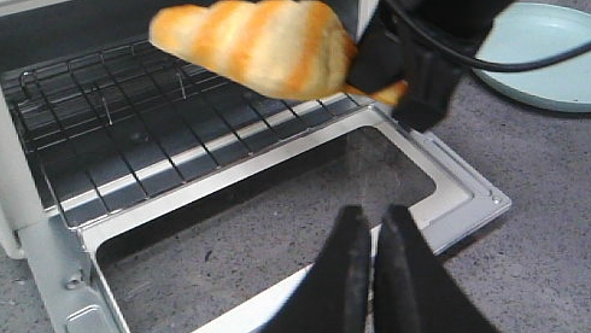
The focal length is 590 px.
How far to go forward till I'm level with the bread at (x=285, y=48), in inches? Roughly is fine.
9 in

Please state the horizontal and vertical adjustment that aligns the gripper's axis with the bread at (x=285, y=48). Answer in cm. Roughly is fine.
5 cm left, then 3 cm down

